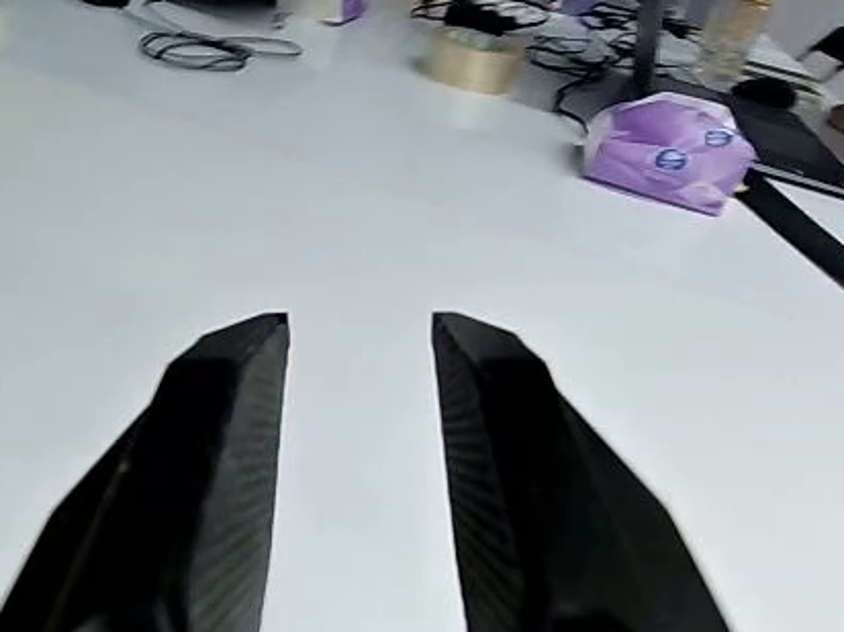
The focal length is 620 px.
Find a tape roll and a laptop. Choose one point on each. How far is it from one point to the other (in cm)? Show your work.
Tape roll: pixel (469, 60), depth ≈ 68.9 cm
Laptop: pixel (795, 156), depth ≈ 69.0 cm
Difference across the image ≈ 37.9 cm
Depth difference = 69.0 - 68.9 = 0.1 cm
Distance = √(difference across the image² + depth difference²) = √(37.9² + 0.1²) = 37.9 cm
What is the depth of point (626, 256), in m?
0.440
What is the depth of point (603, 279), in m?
0.406
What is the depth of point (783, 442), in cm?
30.6
